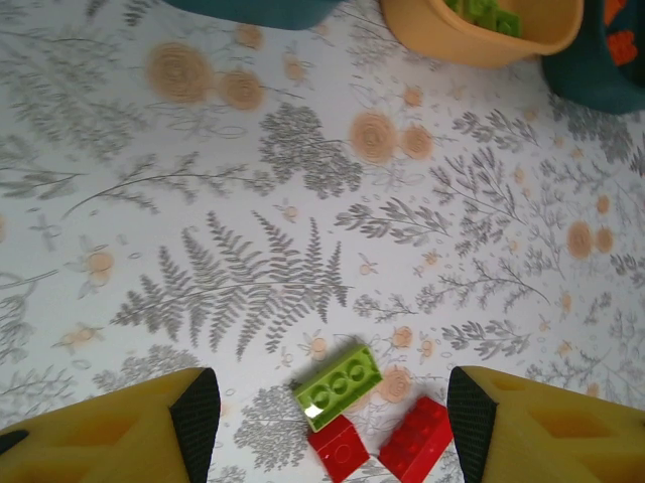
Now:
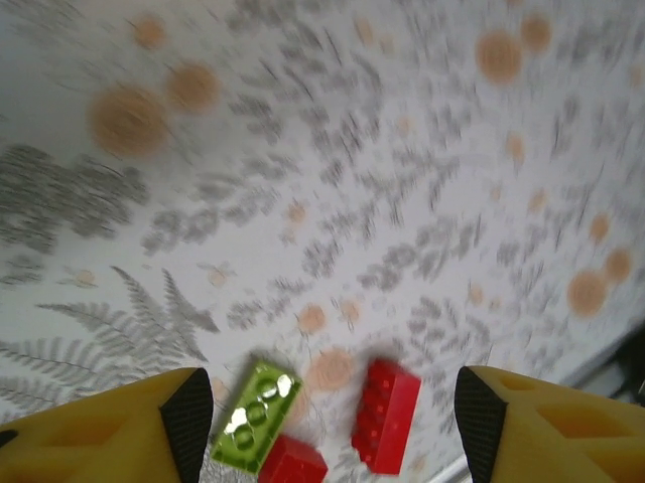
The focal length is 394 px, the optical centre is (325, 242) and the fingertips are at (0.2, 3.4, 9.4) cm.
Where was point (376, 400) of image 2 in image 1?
[425, 423]
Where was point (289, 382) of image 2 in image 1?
[372, 373]
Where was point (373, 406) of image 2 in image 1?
[418, 427]
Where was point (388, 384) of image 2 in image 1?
[438, 415]
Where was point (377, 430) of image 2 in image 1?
[416, 446]
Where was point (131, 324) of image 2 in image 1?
[297, 264]
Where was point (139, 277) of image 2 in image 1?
[322, 235]
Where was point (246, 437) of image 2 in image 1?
[321, 398]
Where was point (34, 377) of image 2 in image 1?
[218, 259]
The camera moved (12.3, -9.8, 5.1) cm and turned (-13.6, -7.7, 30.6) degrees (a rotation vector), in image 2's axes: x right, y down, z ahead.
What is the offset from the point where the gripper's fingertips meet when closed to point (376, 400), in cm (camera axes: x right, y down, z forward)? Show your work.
Match in image 1: (425, 423)
Lens distortion: small
With the camera's turn undone = (425, 423) rotated by (13.6, 7.7, -30.6) degrees = (529, 243)
Shift in y = 243 - 400 = -157 px
Pixels from centre = 243 - 242 = 1 px
Depth = (focal length * move down - pixels from centre * move ahead) / shift = (394 * (-9.8) - 1 * 5.1) / (-157) = (-3861.2 - 5.1) / (-157) = -3866.3 / (-157) = 24.6 cm
Right of the camera = (x - centre x) * depth / focal length = (376 - 325) * 24.6 / 394 = 3.2 cm
Down from the camera = (y - centre y) * depth / focal length = (400 - 242) * 24.6 / 394 = 9.9 cm
Offset = (right, down, depth) - fingertips = (3.2, 9.9, 24.6) - (0.2, 3.4, 9.4) = (3.0, 6.5, 15.2) cm
Between the fingers? no
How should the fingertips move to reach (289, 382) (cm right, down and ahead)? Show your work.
Match in image 1: (372, 373)
Lens distortion: small
With the camera's turn undone = (372, 373) rotated by (13.6, 7.7, -30.6) degrees = (458, 227)
Shift in x = 458 - 289 = 169 px
Pixels from centre = 458 - 325 = 133 px
Depth = (focal length * move right - pixels from centre * move ahead) / shift = (394 * 12.3 - 133 * 5.1) / 169 = (4846.2 - 678.3) / 169 = 4167.9 / 169 = 24.7 cm
Right of the camera = (x - centre x) * depth / focal length = (289 - 325) * 24.7 / 394 = -2.3 cm
Down from the camera = (y - centre y) * depth / focal length = (382 - 242) * 24.7 / 394 = 8.8 cm
Offset = (right, down, depth) - fingertips = (-2.3, 8.8, 24.7) - (0.2, 3.4, 9.4) = (-2.5, 5.4, 15.3) cm
Between the fingers? no
